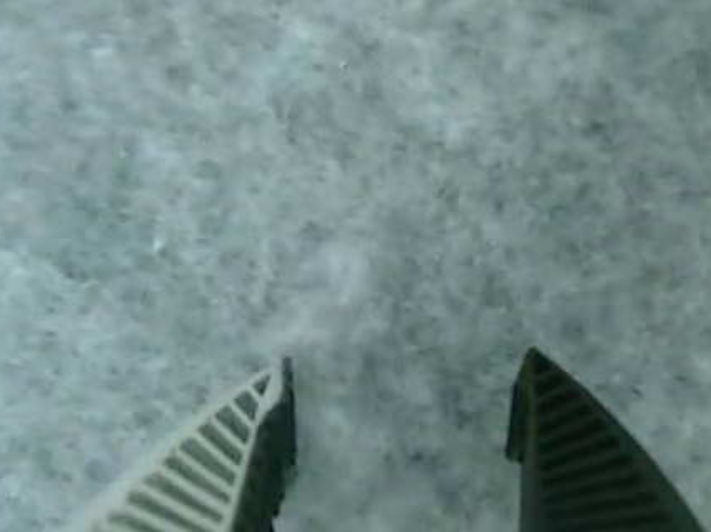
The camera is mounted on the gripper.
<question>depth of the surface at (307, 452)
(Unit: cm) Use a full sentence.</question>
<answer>The surface at (307, 452) appears at a camera distance of 14.1 centimetres.</answer>
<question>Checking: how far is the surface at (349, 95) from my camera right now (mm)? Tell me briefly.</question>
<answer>The surface at (349, 95) is at a depth of 137 millimetres.</answer>
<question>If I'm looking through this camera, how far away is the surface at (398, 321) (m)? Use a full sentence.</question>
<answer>The distance from the camera to the surface at (398, 321) is 0.142 metres.</answer>
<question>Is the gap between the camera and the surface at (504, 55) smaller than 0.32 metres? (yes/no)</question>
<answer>yes</answer>
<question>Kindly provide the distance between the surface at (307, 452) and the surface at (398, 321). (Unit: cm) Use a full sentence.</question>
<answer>In the real scene, the surface at (307, 452) and the surface at (398, 321) are separated by 3.0 centimetres, point to point.</answer>
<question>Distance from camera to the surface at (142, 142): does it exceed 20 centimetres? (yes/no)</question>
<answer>no</answer>
